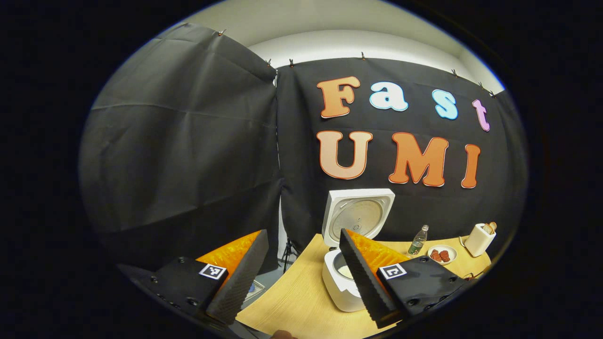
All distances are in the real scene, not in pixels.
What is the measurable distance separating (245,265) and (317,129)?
2.807 ft

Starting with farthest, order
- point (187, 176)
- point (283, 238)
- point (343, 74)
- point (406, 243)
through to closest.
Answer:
point (283, 238)
point (343, 74)
point (406, 243)
point (187, 176)

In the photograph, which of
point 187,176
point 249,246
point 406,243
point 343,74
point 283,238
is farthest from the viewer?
point 283,238

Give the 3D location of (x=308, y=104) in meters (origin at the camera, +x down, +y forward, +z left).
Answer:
(-0.466, 0.873, -0.044)

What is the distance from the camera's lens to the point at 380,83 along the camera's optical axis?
2.227 ft

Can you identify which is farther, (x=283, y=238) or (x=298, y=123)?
(x=283, y=238)

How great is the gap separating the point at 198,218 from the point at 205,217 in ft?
0.11

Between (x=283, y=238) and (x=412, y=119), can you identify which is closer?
(x=412, y=119)

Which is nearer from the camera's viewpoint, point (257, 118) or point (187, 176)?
point (187, 176)

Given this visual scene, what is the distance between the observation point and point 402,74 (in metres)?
0.61

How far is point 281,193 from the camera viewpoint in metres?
1.03

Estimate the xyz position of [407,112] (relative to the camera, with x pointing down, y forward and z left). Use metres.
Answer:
(-0.363, 0.628, -0.592)

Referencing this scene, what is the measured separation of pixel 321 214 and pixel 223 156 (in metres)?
0.68

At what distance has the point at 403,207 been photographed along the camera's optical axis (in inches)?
25.89

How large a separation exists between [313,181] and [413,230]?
71.9 cm

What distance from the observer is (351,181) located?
78.1cm

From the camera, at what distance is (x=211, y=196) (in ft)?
1.66

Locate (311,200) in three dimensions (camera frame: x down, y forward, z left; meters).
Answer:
(0.226, 0.947, -0.063)

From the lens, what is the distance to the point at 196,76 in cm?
38.0

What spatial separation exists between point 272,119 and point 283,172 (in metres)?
0.41

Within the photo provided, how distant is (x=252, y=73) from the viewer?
2.394 ft

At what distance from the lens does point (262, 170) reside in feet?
2.76

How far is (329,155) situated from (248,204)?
525 mm
